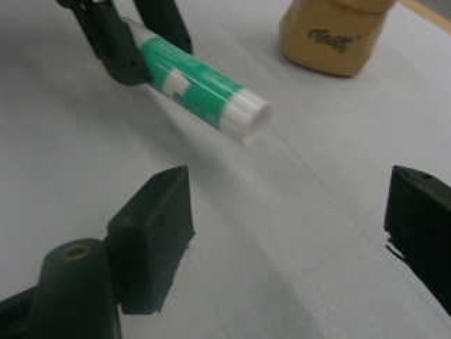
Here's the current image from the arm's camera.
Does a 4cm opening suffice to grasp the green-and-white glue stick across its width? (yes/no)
yes

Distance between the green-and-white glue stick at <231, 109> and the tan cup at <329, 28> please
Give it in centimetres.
13.7cm

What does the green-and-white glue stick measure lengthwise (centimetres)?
6.9cm

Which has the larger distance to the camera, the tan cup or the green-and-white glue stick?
the tan cup

